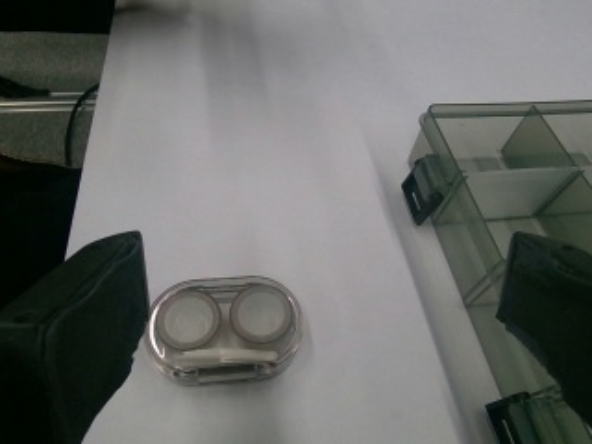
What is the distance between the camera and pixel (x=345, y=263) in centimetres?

About 20.3 cm.

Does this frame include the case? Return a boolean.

True

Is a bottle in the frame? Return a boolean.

False

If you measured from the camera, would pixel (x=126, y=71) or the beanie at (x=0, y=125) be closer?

Not in the image.

